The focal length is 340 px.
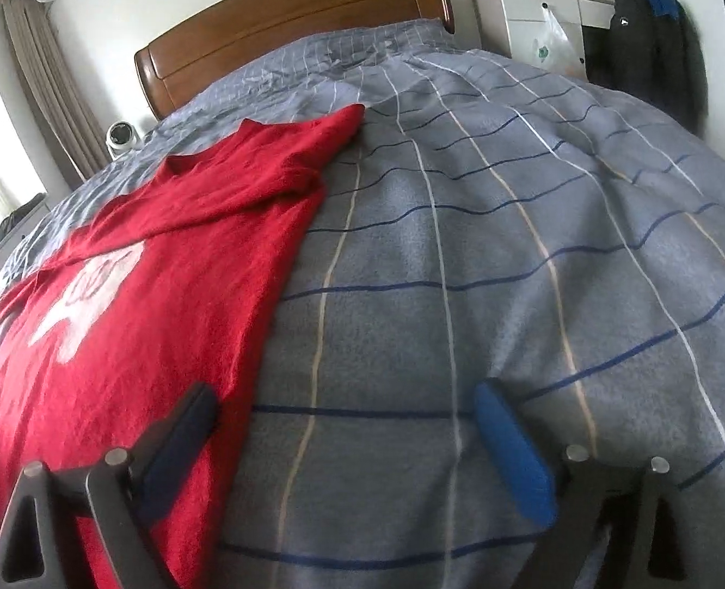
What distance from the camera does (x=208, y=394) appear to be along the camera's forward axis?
0.095 meters

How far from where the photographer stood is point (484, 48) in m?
1.347

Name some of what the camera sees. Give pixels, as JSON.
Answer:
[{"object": "white cabinet", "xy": [534, 26]}, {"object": "hanging dark jacket", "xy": [649, 37]}]

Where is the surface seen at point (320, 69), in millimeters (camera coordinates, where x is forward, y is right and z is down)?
(1011, -139, -814)

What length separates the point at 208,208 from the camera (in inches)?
8.40

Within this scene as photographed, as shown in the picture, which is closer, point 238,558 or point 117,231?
point 238,558

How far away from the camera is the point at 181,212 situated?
230 millimetres

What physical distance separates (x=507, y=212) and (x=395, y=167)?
0.088 meters

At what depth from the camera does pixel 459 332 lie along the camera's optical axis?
0.103 meters

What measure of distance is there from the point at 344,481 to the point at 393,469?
0.013 m

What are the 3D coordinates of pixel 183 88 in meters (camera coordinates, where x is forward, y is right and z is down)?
(1.447, -1.005, -1.182)

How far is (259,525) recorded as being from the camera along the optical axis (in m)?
0.072

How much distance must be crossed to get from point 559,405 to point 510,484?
2.6 cm

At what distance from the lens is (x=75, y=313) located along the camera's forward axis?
0.168 m

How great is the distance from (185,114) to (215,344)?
1.519m

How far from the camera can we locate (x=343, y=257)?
0.490 feet

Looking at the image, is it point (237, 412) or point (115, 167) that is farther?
point (115, 167)

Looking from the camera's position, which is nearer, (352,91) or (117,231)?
(117,231)
